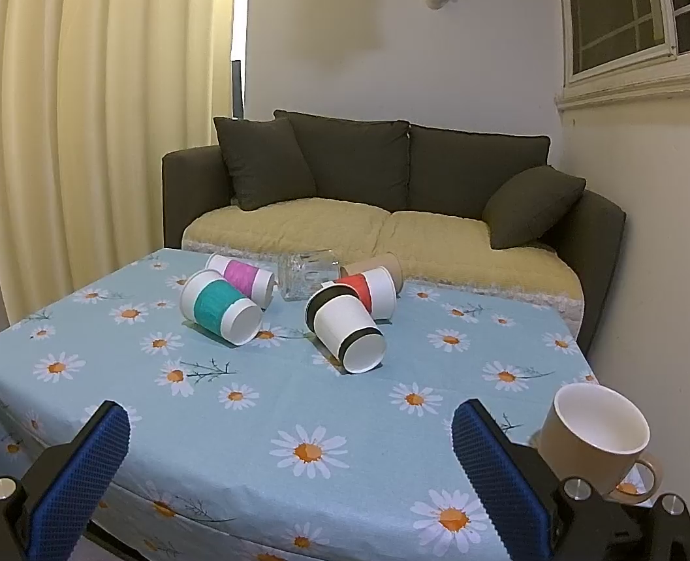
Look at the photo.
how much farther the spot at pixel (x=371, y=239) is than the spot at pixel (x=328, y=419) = 0.719 m
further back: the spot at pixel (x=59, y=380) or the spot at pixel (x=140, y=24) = the spot at pixel (x=140, y=24)
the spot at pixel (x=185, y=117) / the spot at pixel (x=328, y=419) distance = 1.407 m
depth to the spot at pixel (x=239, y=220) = 1.127 m
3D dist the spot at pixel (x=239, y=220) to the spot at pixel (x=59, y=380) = 0.833 m
